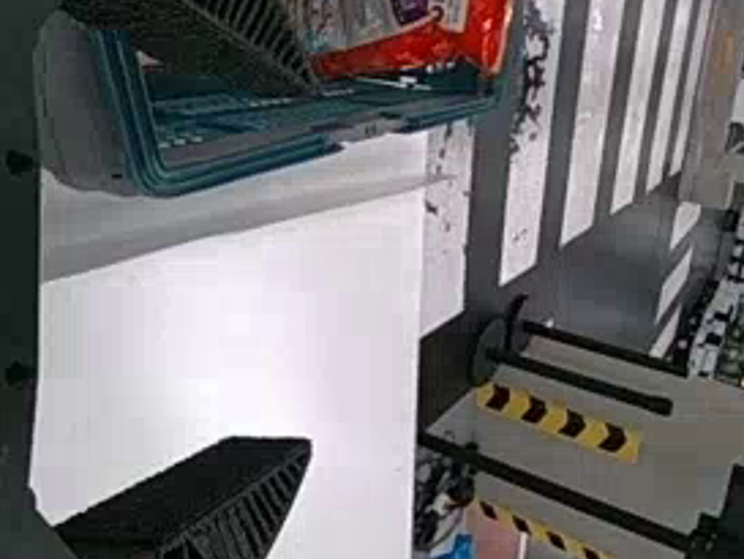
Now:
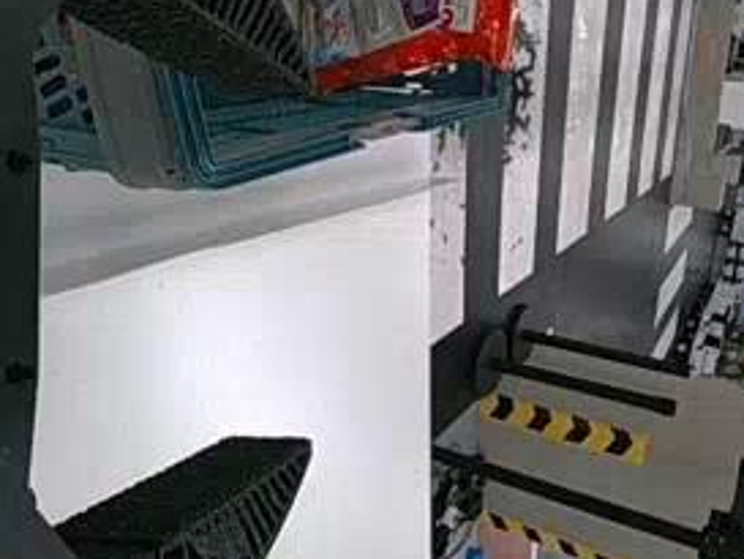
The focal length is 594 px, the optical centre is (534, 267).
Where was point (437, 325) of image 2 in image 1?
[434, 315]
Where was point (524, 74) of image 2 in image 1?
[536, 63]
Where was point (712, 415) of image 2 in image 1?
[708, 417]
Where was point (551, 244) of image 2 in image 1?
[555, 236]
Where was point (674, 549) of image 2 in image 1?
[661, 551]
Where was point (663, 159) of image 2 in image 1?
[673, 156]
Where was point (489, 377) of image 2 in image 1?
[486, 366]
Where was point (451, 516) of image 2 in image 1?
[441, 503]
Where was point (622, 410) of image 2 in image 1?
[617, 407]
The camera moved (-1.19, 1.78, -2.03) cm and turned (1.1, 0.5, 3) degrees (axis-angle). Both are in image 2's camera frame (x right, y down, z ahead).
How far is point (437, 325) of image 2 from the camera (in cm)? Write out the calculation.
Same point in image 1: (434, 315)
Lens distortion: small
Corrected for the turn = (434, 315) rotated by (-1.1, -0.5, -3) degrees = (431, 332)
Shift in y = 332 - 325 = 7 px, too small to triangulate
Depth by eye: about 231.5 cm
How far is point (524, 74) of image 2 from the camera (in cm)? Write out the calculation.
Same point in image 1: (536, 63)
Lens distortion: small
Corrected for the turn = (536, 63) rotated by (-1.1, -0.5, -3) degrees = (521, 76)
Shift in x = 521 - 524 = -3 px, too small to triangulate
Depth by eye: about 261.3 cm
